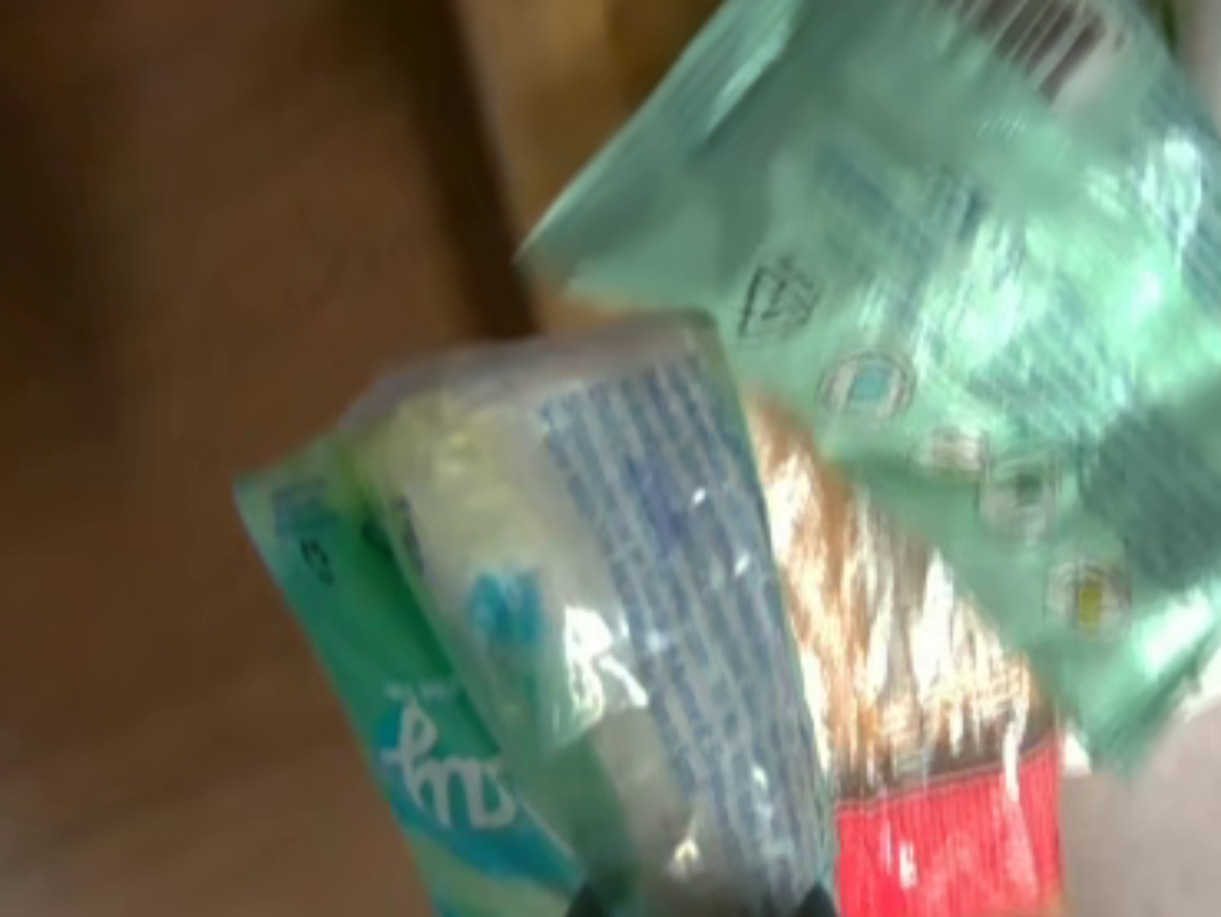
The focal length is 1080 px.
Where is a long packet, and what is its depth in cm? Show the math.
Location: (918, 153)
Edge pixels: (849, 475), (1186, 93)
Span in the image = sqrt((1186 - 849)^2 + (475 - 93)^2) = 509 px
True span ≈ 6.7 cm
Depth = focal length * true span / span in the image = 1080 * 6.7 / 509 = 14.2 cm
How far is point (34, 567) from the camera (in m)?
0.20
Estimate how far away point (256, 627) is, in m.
0.21
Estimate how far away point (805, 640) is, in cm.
18.9
